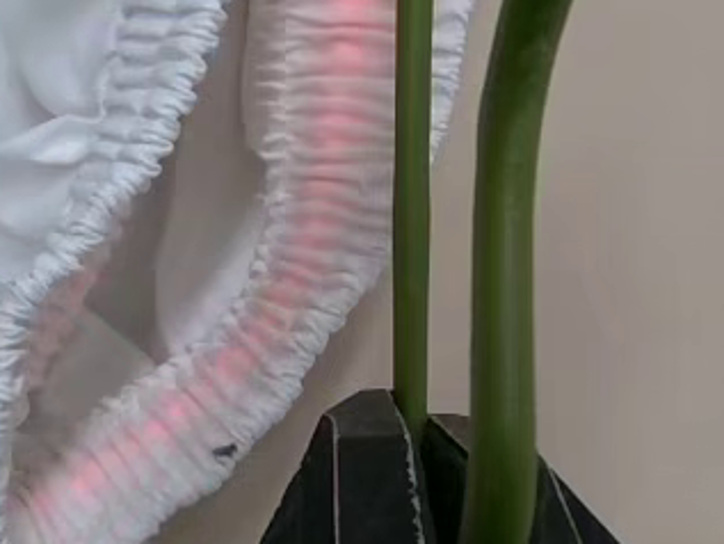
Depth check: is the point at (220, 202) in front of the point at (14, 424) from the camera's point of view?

No.

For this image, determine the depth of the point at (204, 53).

The point at (204, 53) sits about 11 cm away.

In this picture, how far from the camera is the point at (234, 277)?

It's about 12 cm away.

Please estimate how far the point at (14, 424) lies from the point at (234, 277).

My estimate is 3 cm.

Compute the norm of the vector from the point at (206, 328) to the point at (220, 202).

They're about 2 cm apart.

